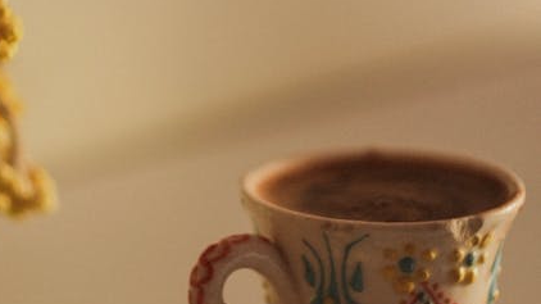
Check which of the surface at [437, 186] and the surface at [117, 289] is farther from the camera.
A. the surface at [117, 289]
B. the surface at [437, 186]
A
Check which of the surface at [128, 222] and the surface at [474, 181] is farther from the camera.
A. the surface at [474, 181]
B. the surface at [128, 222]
B
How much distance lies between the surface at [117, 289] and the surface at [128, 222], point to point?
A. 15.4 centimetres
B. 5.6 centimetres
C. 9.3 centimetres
B
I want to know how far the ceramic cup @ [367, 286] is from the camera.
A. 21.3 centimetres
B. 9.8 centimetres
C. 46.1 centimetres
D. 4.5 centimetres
C
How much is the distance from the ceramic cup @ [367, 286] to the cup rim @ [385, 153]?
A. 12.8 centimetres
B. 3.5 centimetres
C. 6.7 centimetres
C
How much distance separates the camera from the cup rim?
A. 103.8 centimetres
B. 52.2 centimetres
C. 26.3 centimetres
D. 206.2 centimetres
B
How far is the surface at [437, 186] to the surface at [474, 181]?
1.0 centimetres.
